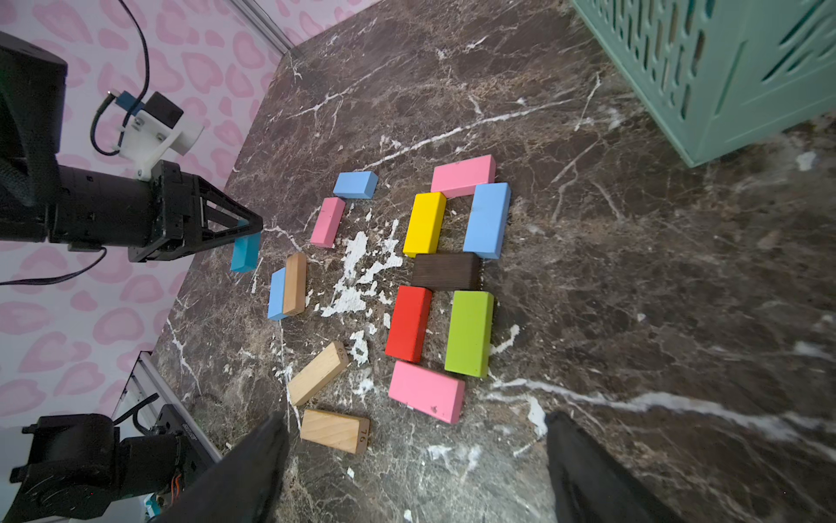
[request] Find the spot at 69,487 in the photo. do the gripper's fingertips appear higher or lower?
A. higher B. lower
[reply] A.
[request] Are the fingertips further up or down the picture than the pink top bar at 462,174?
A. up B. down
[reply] B.
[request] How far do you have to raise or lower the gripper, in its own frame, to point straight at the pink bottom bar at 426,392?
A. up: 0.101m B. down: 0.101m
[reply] B.
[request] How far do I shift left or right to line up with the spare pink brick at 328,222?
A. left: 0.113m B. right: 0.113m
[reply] A.
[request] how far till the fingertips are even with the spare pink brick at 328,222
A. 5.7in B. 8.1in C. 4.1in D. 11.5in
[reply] D.
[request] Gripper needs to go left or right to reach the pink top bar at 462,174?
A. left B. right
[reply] B.
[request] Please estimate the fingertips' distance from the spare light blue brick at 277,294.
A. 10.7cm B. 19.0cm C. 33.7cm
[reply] C.
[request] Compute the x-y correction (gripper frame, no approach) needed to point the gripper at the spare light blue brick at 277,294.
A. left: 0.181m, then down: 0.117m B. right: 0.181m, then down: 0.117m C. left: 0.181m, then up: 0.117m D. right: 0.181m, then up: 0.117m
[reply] A.
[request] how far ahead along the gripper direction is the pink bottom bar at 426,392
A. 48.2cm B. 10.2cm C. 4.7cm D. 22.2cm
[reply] B.
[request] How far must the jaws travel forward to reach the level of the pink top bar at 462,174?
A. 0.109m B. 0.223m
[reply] B.
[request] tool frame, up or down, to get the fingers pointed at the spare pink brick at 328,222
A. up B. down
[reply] B.
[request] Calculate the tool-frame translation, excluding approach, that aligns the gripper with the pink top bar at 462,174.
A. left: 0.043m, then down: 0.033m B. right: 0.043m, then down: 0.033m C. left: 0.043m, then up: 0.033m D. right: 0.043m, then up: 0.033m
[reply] D.
